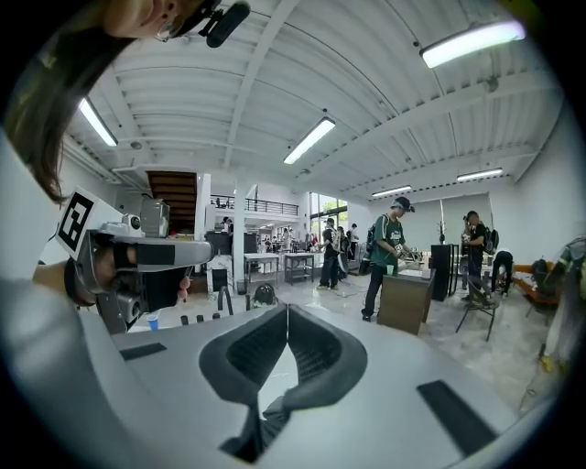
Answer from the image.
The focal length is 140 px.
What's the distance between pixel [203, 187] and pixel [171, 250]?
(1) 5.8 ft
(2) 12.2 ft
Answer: (2) 12.2 ft
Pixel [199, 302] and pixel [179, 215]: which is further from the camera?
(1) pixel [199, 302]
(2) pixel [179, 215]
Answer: (2) pixel [179, 215]
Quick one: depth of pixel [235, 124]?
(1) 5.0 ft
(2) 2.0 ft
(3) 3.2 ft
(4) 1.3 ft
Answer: (1) 5.0 ft
